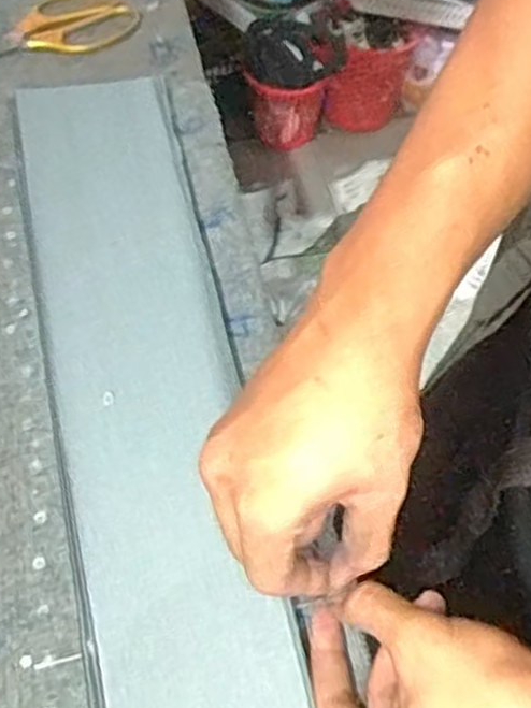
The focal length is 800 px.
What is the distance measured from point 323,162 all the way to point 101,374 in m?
1.568

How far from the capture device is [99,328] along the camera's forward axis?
0.487 metres

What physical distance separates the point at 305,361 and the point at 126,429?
0.143m

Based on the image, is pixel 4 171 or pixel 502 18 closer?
pixel 502 18

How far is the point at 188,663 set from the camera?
1.226ft

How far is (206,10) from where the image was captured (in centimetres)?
182.2

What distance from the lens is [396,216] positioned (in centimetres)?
34.5

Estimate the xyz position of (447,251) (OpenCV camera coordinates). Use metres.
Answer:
(0.075, -0.042, 0.338)

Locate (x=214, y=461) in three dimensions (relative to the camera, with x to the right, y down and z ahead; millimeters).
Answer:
(-22, 47, 351)

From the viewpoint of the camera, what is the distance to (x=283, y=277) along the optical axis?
5.685 ft

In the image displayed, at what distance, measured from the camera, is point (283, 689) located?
36.9cm

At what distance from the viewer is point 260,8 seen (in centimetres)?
187.0

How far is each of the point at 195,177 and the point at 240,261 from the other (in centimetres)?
9.0

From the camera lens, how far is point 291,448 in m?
0.332

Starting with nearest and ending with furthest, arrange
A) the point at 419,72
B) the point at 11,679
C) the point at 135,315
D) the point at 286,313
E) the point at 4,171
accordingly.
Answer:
the point at 11,679 < the point at 135,315 < the point at 4,171 < the point at 286,313 < the point at 419,72

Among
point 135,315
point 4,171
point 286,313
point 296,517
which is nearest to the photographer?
point 296,517

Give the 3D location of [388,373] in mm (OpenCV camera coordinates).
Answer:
(51, 8, 337)

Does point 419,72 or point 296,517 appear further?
point 419,72

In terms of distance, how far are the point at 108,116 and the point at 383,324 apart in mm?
366

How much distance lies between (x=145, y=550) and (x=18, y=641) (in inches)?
3.01

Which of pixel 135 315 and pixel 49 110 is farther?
pixel 49 110

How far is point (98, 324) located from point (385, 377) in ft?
0.714

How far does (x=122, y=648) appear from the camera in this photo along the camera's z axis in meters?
0.375
